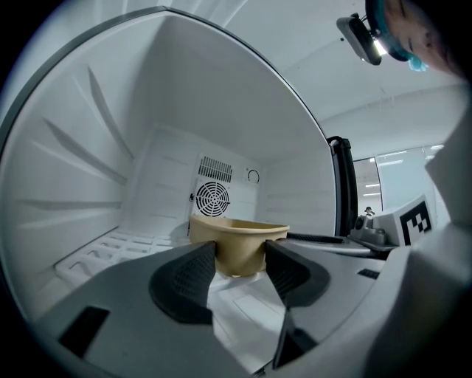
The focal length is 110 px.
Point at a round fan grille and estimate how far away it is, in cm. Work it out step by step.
Pixel: (212, 197)
Opposite edges: (196, 202), (228, 196)
Apparent size = √((228 - 196)² + (202 - 196)²) = 33 px
Real size ≈ 7.7 cm
Depth = focal length · real size / apparent size = 110 · 7.7 / 33 = 25.7 cm
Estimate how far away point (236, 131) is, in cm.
21.9
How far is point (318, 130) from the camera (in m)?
0.177
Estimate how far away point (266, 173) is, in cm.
35.8
